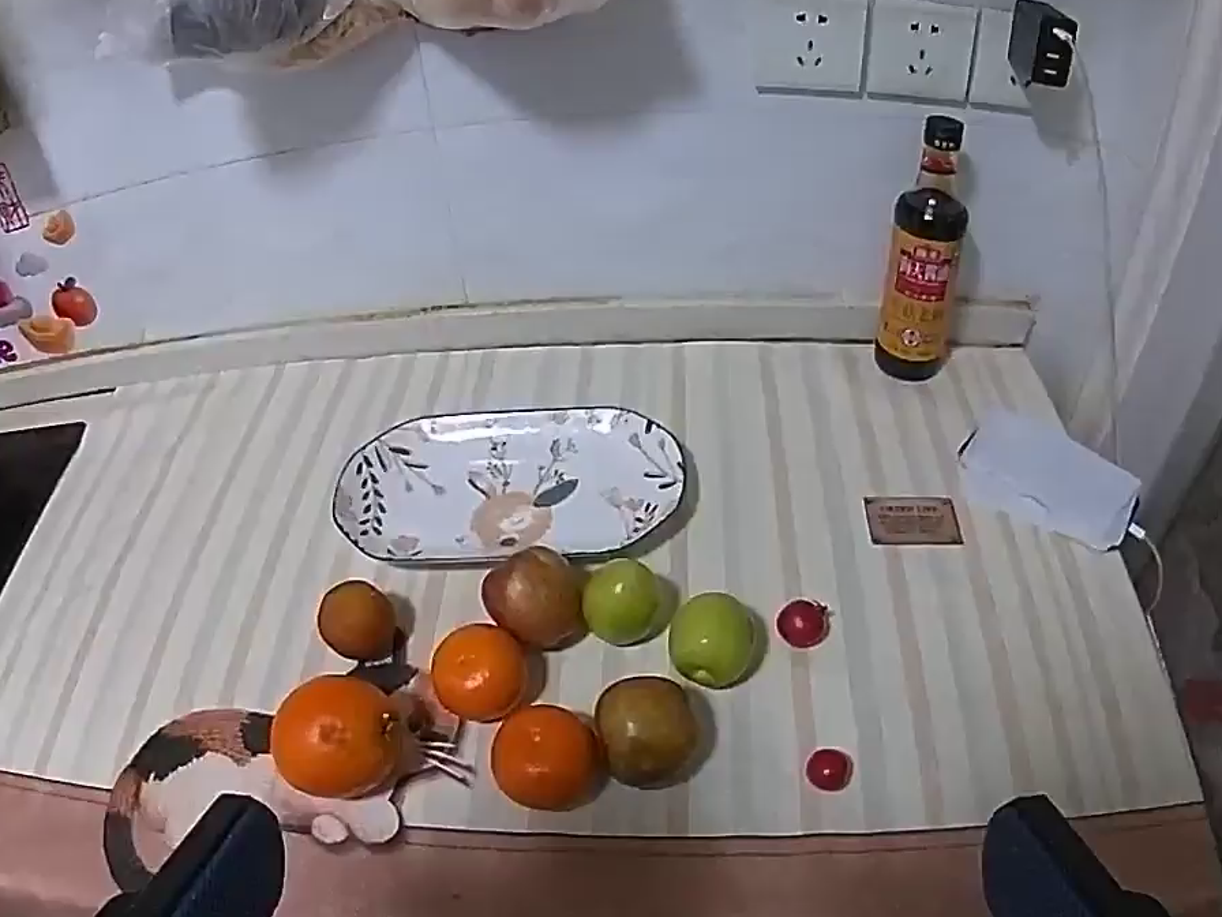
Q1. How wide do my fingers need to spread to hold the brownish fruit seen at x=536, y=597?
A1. 7.2 cm

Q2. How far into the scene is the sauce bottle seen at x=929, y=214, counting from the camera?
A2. I'd say 60.7 cm.

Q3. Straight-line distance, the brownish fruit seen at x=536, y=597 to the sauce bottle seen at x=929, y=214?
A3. Around 43.0 cm.

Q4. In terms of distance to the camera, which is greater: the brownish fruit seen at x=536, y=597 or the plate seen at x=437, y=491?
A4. The plate sits farther back.

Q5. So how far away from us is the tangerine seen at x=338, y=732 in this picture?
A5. Close to 46.2 cm.

